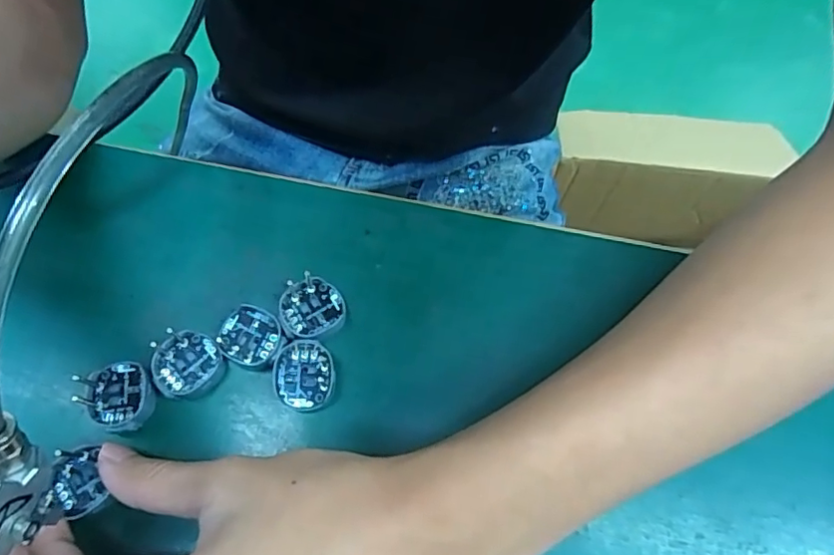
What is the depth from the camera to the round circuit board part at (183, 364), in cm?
23.8
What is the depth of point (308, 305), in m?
0.24
